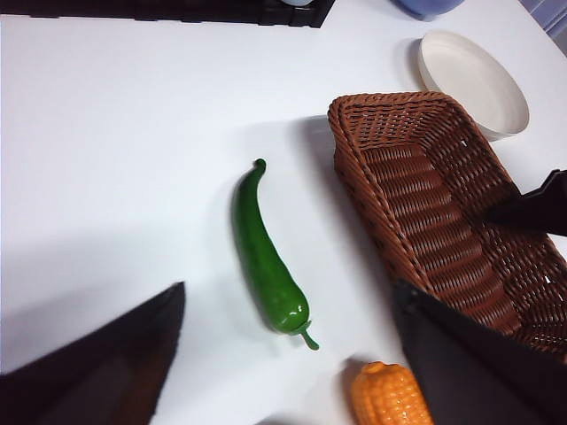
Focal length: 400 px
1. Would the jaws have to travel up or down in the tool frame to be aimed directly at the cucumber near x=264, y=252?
Move the gripper down.
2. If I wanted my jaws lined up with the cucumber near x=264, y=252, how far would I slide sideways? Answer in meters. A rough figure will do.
Looks like 0.02 meters to the left.
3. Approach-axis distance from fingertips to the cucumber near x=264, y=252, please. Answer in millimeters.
163 millimeters.
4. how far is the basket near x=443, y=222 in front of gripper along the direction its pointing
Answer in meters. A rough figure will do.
0.28 meters from the fingertips.
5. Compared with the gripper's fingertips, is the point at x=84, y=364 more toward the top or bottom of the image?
The point at x=84, y=364 is closer to the bottom edge than the gripper's fingertips.
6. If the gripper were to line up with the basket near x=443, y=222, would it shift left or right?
For the basket near x=443, y=222, it's right.
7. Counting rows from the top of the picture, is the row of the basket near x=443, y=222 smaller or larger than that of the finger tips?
The row number is smaller for the basket near x=443, y=222.
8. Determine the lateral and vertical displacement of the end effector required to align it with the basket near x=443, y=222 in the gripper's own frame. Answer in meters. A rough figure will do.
It's 0.16 meters to the right and 0.09 meters down.
